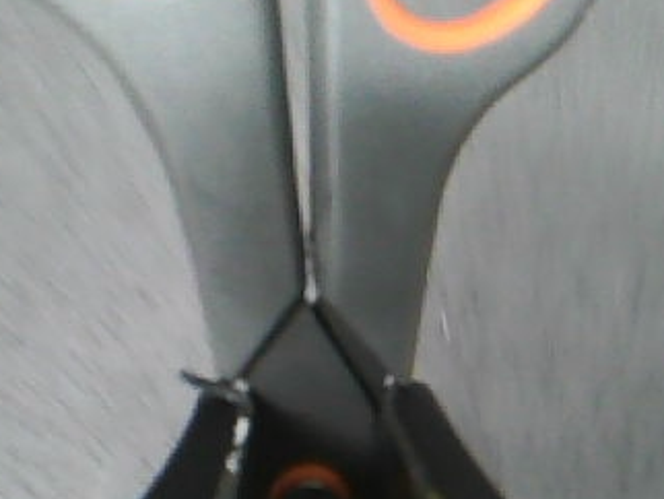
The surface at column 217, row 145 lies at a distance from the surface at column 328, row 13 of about 0.017 metres.
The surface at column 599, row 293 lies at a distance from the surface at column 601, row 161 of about 0.047 metres.
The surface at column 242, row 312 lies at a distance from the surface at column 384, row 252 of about 0.016 metres.
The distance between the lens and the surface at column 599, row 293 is 0.346 metres.
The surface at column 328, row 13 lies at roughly 0.097 metres from the camera.
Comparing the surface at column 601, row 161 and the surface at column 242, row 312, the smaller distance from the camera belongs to the surface at column 242, row 312.
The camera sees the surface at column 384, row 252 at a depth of 0.105 metres.
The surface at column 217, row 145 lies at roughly 0.098 metres from the camera.
